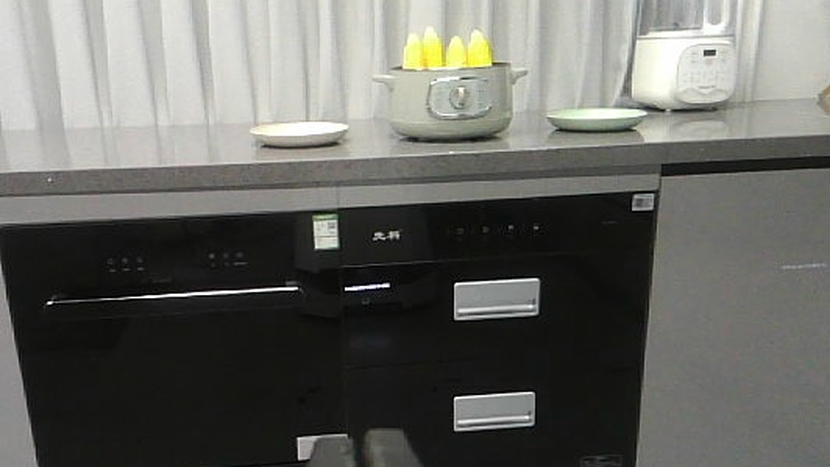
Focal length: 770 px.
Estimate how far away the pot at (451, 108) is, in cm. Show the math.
Actual span ≈ 12.7 cm
Opposite edges: (449, 70), (453, 140)
Apparent span = √((453 - 449)² + (140 - 70)²) = 70 px
Distance from the camera = focal length × actual span / apparent span = 770 × 12.7 / 70 = 139.7 cm
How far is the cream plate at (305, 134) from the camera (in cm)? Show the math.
Actual span ≈ 17.7 cm
Opposite edges: (251, 134), (344, 134)
Apparent span = 344 - 251 = 93 px
Distance from the camera = focal length × actual span / apparent span = 770 × 17.7 / 93 = 146.5 cm
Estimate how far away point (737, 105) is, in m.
1.912
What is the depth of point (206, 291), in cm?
140.3
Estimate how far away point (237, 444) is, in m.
1.511
